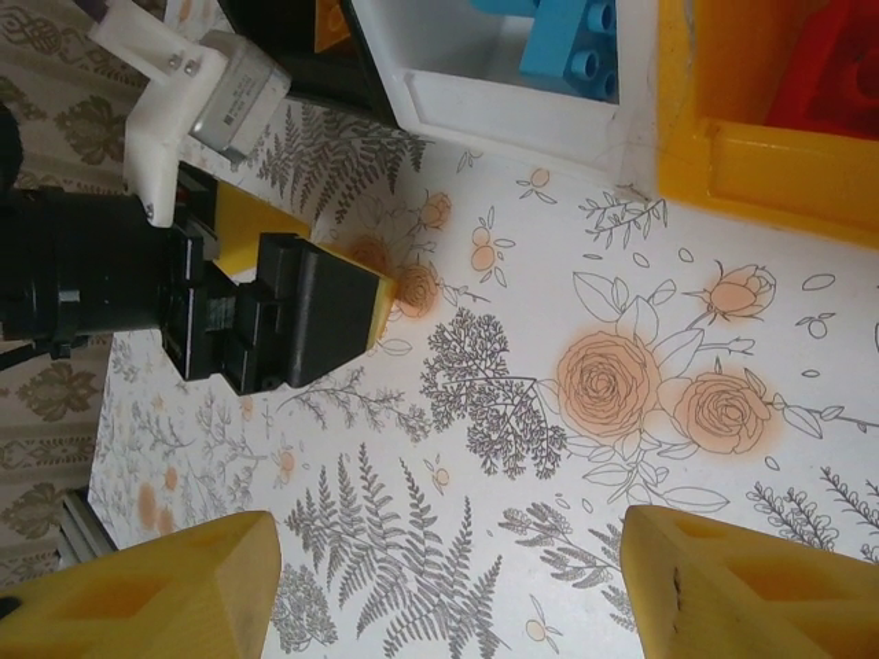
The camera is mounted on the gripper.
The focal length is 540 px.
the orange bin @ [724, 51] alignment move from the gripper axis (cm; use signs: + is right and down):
(7, -8)
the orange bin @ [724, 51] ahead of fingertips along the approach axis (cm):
8
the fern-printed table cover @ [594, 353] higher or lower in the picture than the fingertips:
higher
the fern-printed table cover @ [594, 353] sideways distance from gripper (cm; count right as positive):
6
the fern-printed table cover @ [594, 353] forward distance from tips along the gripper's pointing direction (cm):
11
